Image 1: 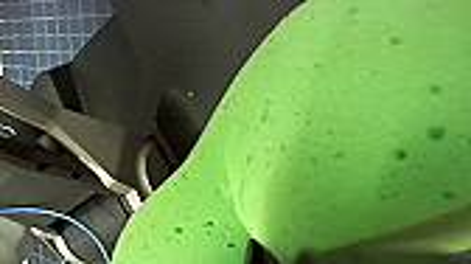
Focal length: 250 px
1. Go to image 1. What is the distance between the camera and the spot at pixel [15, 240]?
599 mm.
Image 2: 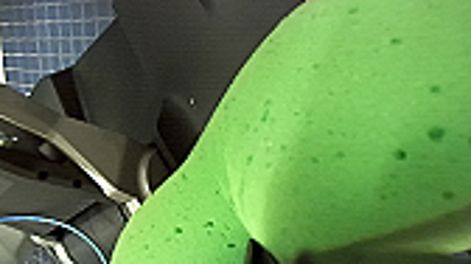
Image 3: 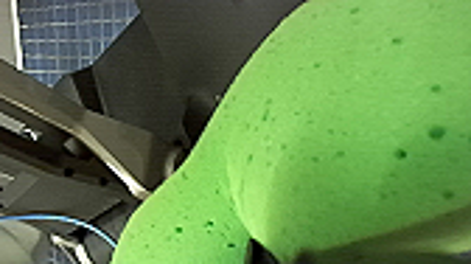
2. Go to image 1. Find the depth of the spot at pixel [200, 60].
320 mm.
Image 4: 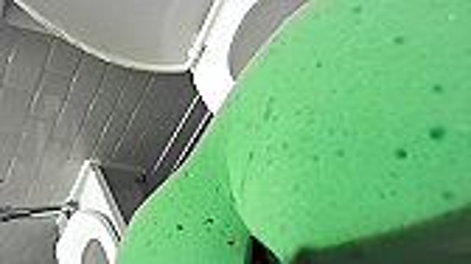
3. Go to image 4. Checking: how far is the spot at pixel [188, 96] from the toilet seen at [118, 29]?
535 mm.
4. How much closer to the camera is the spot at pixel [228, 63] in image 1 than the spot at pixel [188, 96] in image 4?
723 mm.
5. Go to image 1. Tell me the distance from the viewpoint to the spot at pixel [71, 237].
306 mm.
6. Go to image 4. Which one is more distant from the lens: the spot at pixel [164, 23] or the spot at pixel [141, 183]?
The spot at pixel [141, 183].
